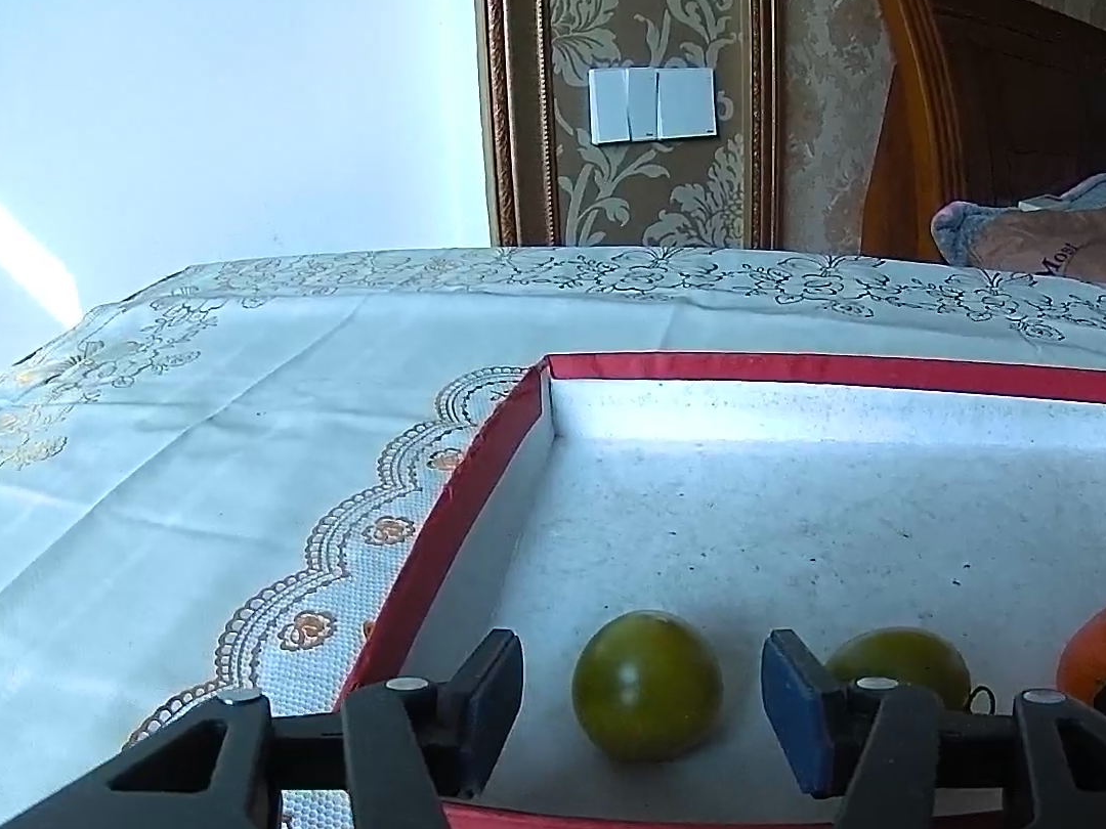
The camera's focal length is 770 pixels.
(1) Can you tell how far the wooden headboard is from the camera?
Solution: Approx. 113 cm.
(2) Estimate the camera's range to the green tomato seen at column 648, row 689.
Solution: Approx. 16 cm.
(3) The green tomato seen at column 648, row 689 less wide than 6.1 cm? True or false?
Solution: True.
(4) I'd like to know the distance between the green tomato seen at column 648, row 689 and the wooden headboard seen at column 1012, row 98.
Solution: Approx. 136 cm.
